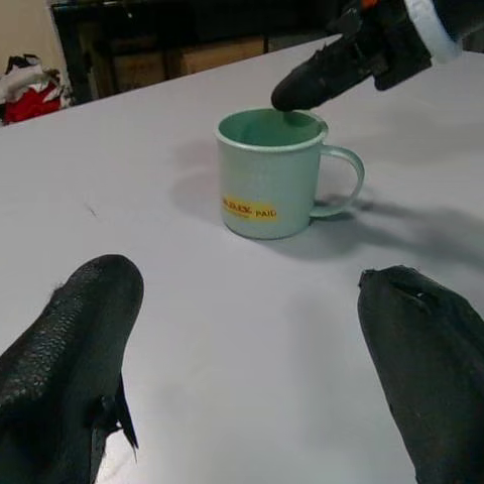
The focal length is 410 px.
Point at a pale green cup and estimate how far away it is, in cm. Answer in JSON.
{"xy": [270, 150], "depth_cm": 26.4}
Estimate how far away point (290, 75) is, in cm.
28.2
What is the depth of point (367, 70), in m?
0.245
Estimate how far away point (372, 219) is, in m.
0.329
